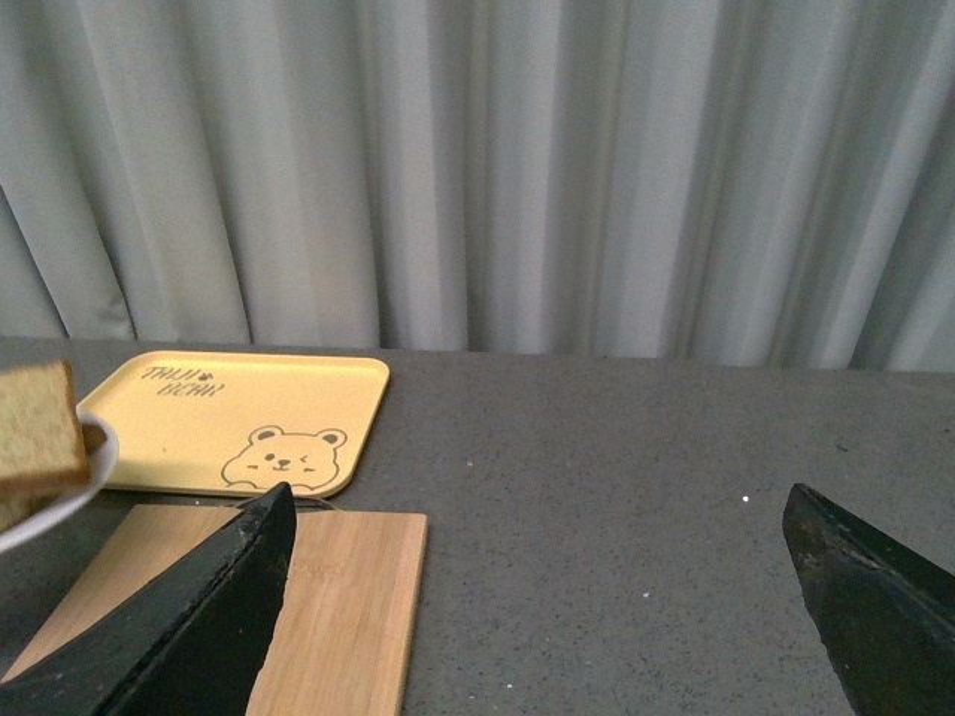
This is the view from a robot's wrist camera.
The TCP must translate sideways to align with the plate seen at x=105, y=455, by 261 millimetres left.
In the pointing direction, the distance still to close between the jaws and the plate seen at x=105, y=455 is 237 millimetres.
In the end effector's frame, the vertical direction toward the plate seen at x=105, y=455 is down.
